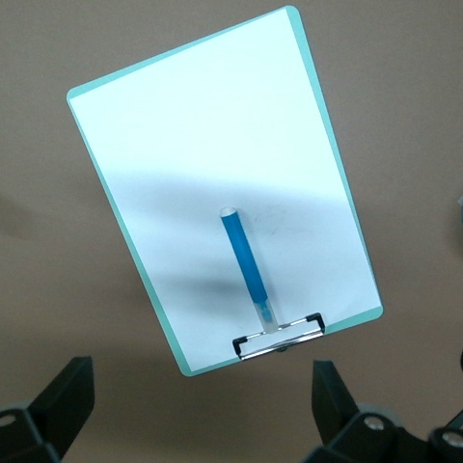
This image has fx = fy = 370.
Q: Looking at this photo, what's the depth of the marker at (245, 264)? Tell me briefly.
A: It's about 14.3 inches away.
Q: distance left right from fingers to the metal clip at (280, 334)? Tell me briefly.
A: I'd say 2.5 inches to the right.
Q: Report the marker at (245, 264)'s offset above or below the gripper's aim line in the gripper frame. Tell me briefly.
A: That's 0.2 inches up, gripper frame.
Q: Determine the left-right offset of the marker at (245, 264) from the fingertips. Tell me briefly.
A: Just about 1.1 inches to the right.
Q: What's the approach distance from the fingertips to the metal clip at (280, 334)? Tell me briefly.
A: 8.4 inches from the fingertips.
